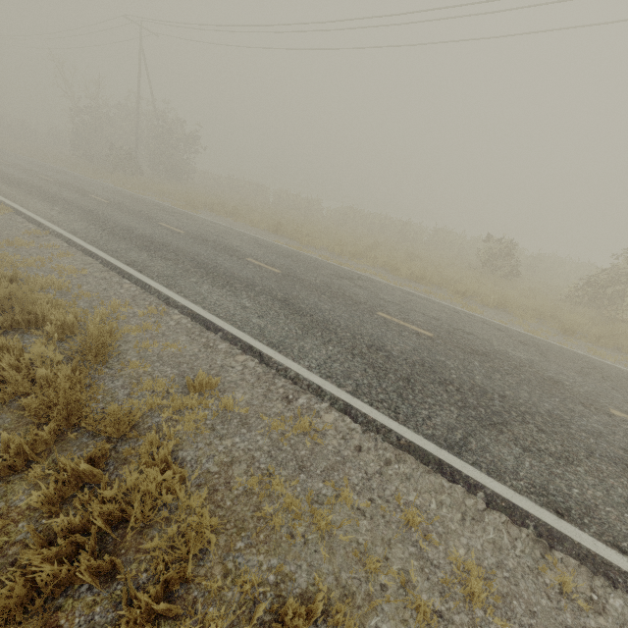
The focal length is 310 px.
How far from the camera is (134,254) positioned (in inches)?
360

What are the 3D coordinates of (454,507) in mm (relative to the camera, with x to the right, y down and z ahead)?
(1669, 2298, 3723)

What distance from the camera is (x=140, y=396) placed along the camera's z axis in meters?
4.40

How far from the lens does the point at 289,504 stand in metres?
3.31

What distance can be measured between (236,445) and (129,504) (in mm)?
1237

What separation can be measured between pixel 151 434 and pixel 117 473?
1.60ft

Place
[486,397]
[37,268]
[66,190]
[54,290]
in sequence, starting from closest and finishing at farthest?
[486,397] < [54,290] < [37,268] < [66,190]

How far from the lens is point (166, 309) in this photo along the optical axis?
6.68 metres

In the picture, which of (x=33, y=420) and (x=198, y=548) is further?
(x=33, y=420)

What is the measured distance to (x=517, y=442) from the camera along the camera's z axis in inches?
186

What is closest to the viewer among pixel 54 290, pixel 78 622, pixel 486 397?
pixel 78 622

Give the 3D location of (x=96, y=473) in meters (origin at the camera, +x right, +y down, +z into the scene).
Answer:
(-2.15, 1.58, 3.11)

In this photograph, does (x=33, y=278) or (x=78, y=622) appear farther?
(x=33, y=278)

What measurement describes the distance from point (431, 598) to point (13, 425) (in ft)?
15.8

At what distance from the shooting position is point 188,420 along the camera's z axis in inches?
163

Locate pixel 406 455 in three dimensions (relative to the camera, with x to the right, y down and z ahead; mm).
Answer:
(1267, 1937, 4289)

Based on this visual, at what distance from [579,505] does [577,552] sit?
2.18 feet

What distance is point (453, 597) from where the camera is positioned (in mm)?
2889

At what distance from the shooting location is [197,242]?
11352 millimetres

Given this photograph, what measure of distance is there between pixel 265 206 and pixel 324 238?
32.8 feet

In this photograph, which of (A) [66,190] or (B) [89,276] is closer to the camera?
(B) [89,276]

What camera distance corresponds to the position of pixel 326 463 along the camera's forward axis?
3971 mm
